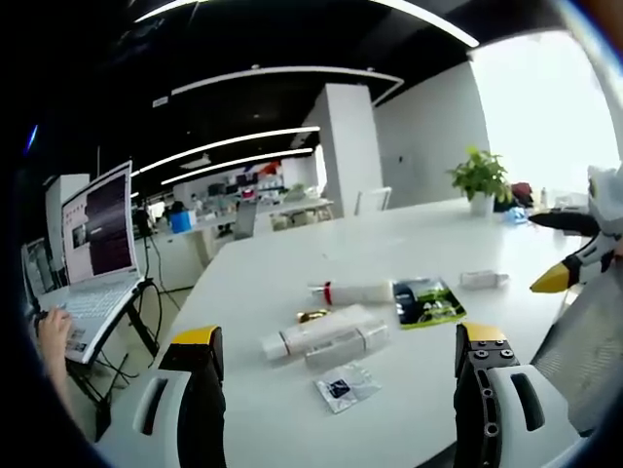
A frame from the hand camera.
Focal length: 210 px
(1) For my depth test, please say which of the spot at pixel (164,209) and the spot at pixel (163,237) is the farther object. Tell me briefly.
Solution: Looks like the spot at pixel (164,209).
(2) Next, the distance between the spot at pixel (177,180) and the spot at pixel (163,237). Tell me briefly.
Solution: ~11.2 ft
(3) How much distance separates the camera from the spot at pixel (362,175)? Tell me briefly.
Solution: 9.3 ft or so.
